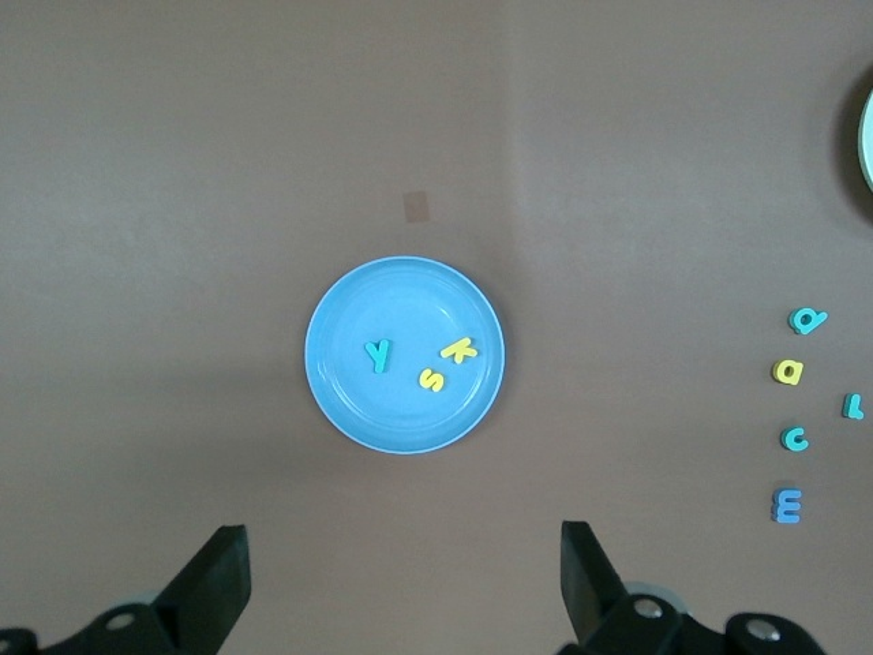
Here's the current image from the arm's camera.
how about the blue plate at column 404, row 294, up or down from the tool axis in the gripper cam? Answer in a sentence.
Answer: Seen from the hand camera, aiming at the blue plate at column 404, row 294 calls for a shift up.
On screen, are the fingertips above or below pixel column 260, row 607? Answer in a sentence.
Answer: In the camera image, the fingertips are above pixel column 260, row 607.
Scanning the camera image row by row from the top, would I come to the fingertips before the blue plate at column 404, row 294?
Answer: No.
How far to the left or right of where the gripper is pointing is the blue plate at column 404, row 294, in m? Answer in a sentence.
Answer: The horizontal offset in the image from the tool tip to the blue plate at column 404, row 294 is 0.027 m to the left.
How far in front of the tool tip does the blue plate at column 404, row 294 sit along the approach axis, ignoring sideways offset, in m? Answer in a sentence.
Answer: Projected onto the approach axis, the distance from the fingertips to the blue plate at column 404, row 294 comes to 0.376 m.
